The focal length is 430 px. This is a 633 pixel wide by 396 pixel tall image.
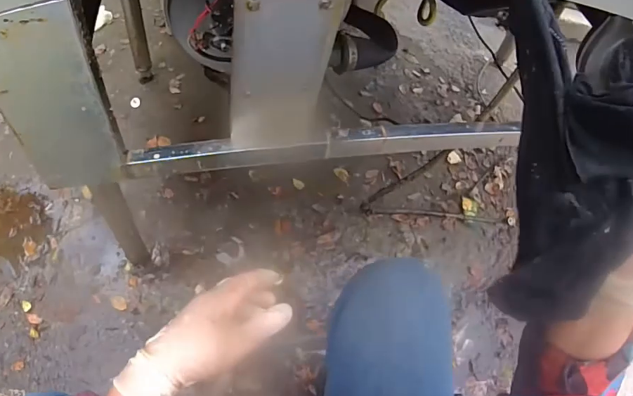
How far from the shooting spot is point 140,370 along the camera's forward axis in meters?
0.297

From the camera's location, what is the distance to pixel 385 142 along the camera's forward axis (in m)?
0.596

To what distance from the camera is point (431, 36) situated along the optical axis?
1452mm

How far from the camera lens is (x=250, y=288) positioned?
0.376 meters

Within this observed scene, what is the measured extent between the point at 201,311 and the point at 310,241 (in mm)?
660

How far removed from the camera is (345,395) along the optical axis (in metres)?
0.490

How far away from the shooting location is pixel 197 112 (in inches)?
45.98

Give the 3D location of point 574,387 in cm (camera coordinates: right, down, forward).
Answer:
(19.1, 13.0, 24.6)

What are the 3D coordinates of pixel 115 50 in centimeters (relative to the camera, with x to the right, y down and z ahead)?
(-64.1, -49.3, 123.4)

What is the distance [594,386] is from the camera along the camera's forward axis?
23.7 cm

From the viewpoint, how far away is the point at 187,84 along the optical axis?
3.883 feet

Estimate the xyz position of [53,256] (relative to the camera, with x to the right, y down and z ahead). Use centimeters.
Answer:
(-61.3, 13.4, 86.5)

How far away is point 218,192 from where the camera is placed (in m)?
1.025

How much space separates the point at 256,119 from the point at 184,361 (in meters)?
0.316
